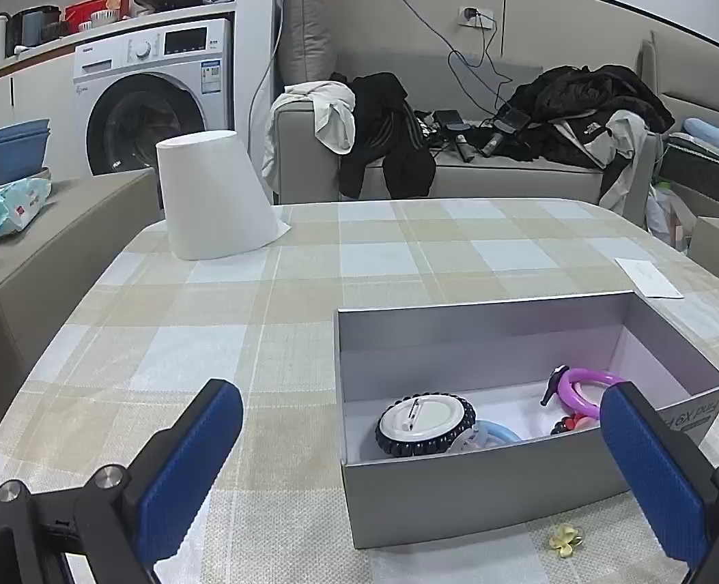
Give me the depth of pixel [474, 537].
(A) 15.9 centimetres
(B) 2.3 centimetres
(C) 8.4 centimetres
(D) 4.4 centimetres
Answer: A
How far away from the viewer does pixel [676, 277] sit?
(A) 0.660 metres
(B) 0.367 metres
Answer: B
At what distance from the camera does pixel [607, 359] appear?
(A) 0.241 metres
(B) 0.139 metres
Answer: A
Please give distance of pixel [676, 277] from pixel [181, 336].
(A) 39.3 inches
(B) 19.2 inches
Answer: B
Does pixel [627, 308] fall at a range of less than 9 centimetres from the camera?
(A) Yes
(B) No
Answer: B
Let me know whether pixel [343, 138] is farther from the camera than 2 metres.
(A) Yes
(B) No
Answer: B
